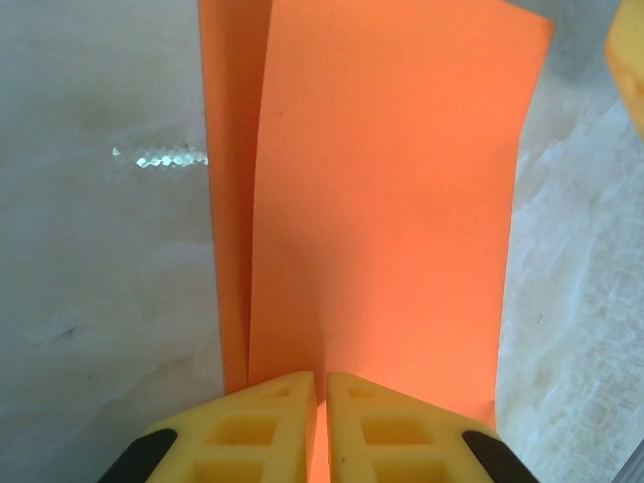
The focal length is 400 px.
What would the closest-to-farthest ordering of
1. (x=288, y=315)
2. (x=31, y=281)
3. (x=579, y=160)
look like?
(x=31, y=281) → (x=288, y=315) → (x=579, y=160)

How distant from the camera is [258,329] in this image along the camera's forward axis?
0.08 m

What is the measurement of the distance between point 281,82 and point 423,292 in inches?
2.66

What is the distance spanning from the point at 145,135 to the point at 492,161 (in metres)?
0.10

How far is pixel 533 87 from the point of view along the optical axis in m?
0.12

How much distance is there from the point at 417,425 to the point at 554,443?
0.21 metres

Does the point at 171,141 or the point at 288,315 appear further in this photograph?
the point at 288,315

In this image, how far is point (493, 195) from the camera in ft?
0.40

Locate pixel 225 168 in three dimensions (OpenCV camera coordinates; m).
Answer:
(-0.016, -0.013, 0.069)

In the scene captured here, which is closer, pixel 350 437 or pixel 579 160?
pixel 350 437

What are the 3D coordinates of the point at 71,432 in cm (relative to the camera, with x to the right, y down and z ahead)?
(-4.0, 3.1, 6.4)

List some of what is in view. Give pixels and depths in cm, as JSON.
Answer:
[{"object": "sheet", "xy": [382, 201], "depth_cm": 9.3}]

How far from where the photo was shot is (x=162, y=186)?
2.52 inches

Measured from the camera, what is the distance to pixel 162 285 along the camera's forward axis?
6.8 centimetres

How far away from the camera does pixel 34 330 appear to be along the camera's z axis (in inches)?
2.28

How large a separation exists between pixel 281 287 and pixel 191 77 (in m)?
0.04

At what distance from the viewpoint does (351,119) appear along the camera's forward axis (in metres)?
0.08

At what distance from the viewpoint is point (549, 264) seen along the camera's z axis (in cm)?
16.1
